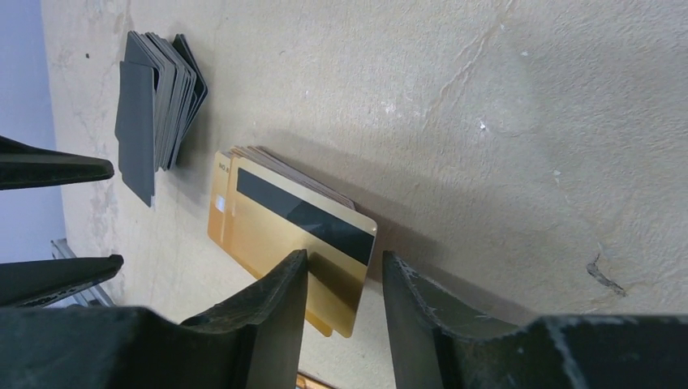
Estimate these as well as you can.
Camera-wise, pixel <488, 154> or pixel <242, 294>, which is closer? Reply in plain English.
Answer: It looks like pixel <242, 294> is nearer.
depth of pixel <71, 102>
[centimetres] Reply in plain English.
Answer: Depth: 44 cm.
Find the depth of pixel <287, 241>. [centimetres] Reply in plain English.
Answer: I'd say 16 cm.
